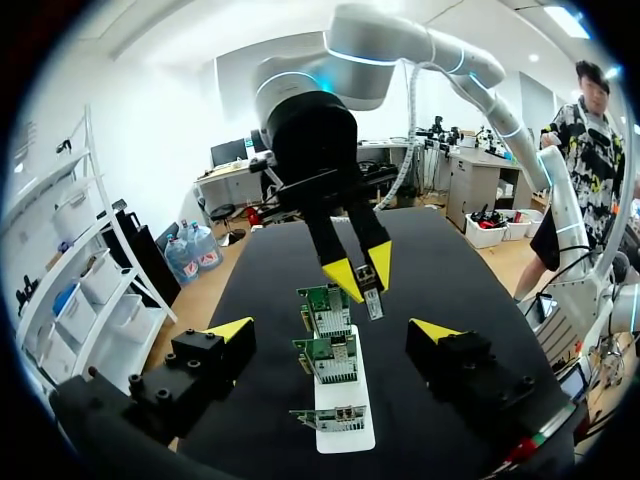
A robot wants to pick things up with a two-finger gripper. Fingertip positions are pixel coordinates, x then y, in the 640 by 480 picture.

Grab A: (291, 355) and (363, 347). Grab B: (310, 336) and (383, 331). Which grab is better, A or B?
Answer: A

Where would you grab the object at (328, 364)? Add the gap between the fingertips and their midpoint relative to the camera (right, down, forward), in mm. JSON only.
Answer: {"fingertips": [[289, 355], [365, 346]], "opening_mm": 84, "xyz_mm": [-3, 118, 209]}

